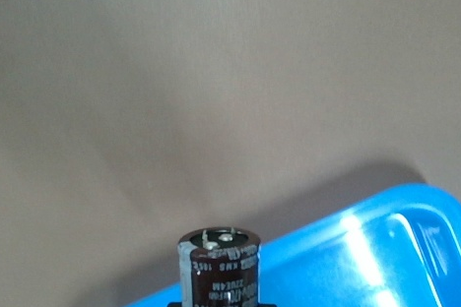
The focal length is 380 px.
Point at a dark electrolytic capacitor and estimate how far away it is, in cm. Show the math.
Position in the image: (219, 260)
Endpoints: (182, 299), (257, 299)
Span in the image = 257 - 182 = 75 px
Actual span ≈ 2.7 cm
Depth = focal length * actual span / span in the image = 380 * 2.7 / 75 = 13.7 cm
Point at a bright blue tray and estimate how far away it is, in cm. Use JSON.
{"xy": [385, 283], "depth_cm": 24.9}
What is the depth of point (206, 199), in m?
0.24
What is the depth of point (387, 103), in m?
0.23
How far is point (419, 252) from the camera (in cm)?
24.6
